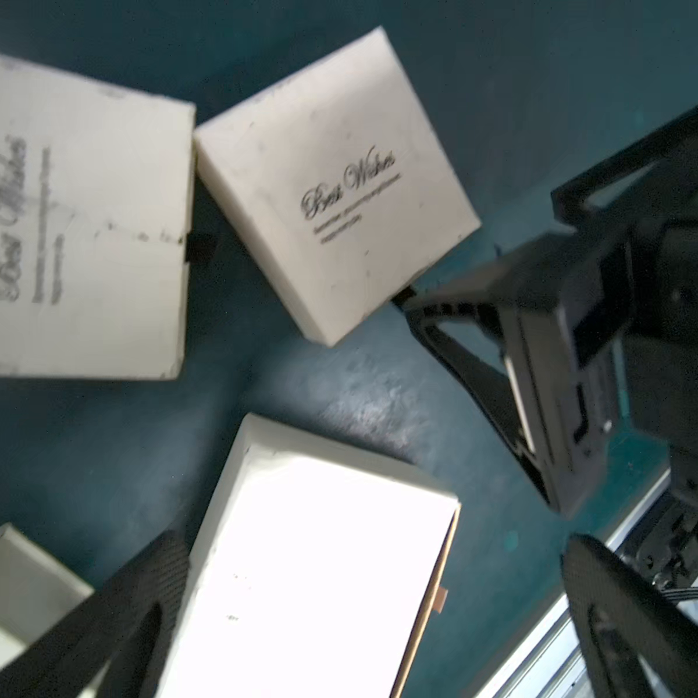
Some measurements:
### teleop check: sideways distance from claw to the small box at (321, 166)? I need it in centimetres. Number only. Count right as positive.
-2

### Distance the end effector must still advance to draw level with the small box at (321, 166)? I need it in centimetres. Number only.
8

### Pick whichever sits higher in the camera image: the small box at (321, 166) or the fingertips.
the small box at (321, 166)

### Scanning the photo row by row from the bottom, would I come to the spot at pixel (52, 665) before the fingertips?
yes

